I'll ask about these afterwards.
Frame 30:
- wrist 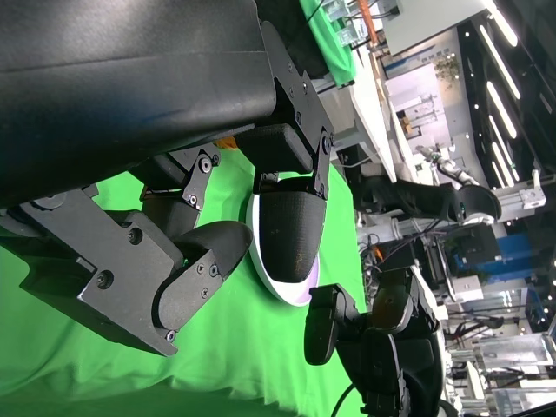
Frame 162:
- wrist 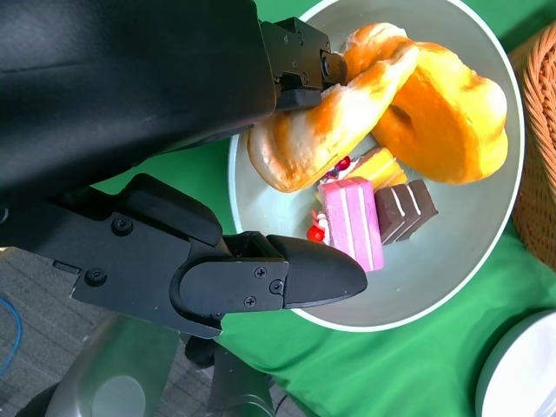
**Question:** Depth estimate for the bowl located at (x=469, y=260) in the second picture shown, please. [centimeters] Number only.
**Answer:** 24.5

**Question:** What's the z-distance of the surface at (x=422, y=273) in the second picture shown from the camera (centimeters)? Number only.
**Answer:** 25.7

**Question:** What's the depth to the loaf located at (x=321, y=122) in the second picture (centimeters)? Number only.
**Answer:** 14.3

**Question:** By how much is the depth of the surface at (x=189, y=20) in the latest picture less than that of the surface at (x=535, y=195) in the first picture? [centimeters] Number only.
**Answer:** 234.4

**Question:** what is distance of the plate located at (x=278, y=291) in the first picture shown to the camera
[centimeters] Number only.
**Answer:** 44.4

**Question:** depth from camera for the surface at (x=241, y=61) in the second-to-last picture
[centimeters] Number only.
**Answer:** 7.8

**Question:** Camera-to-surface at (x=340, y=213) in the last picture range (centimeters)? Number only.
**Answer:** 23.2

